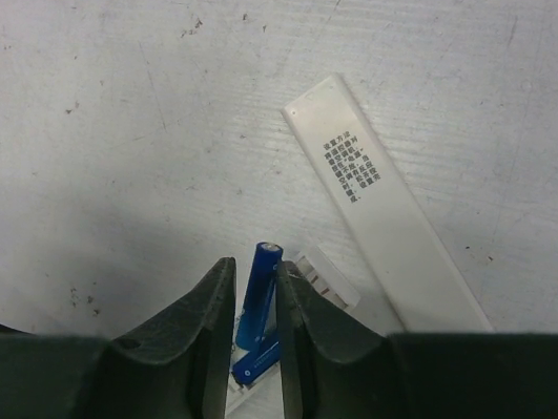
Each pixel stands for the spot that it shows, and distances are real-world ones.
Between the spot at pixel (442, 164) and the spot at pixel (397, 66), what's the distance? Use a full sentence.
Going straight from the spot at pixel (442, 164) to the spot at pixel (397, 66) covers 0.044 m.
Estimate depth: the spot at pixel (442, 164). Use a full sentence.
The camera is separated from the spot at pixel (442, 164) by 0.165 m.
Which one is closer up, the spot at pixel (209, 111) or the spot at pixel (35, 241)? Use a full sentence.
Of the spot at pixel (209, 111) and the spot at pixel (35, 241), the shallower in depth is the spot at pixel (209, 111).
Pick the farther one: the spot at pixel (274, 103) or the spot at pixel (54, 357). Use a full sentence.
In this photo, of the spot at pixel (274, 103) and the spot at pixel (54, 357), the more distant one is the spot at pixel (274, 103).
